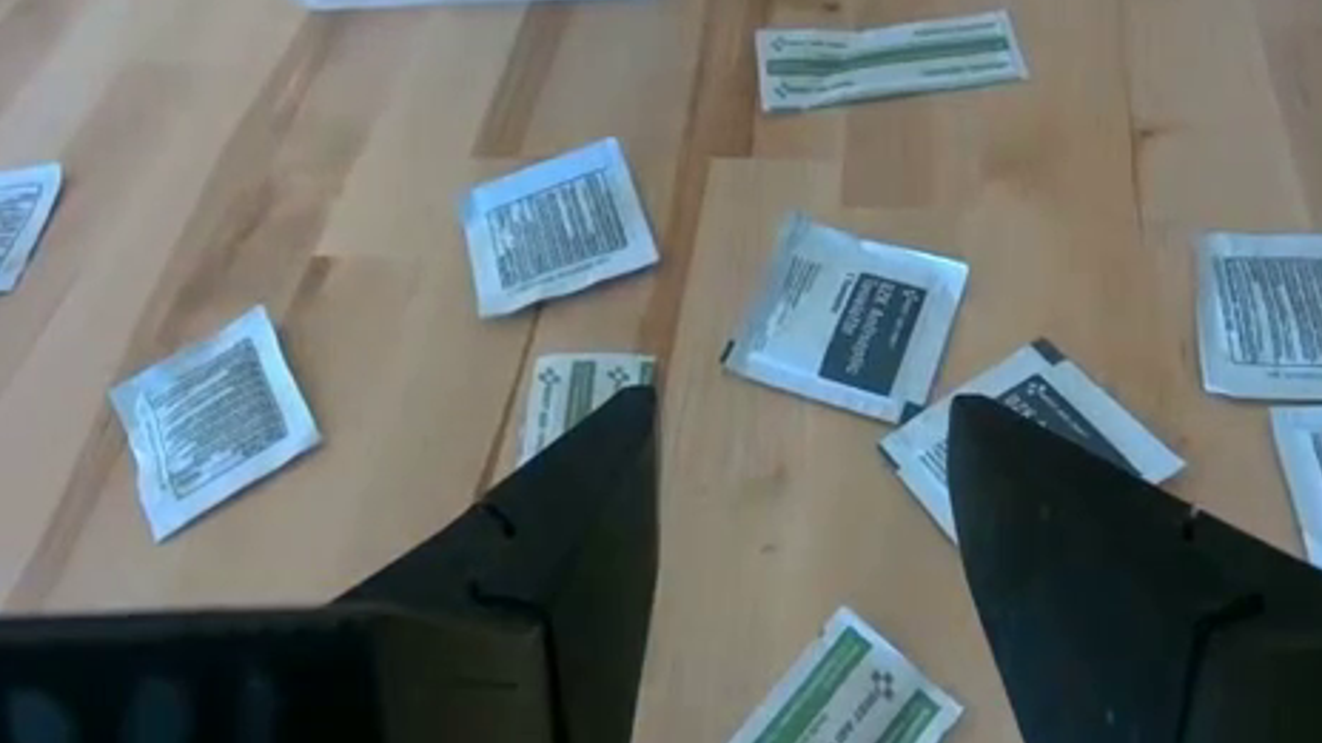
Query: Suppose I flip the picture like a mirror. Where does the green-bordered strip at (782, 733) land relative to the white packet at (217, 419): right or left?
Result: Left
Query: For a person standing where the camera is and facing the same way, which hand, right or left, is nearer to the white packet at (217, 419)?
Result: Left
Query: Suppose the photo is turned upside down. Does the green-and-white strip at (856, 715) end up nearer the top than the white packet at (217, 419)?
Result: Yes
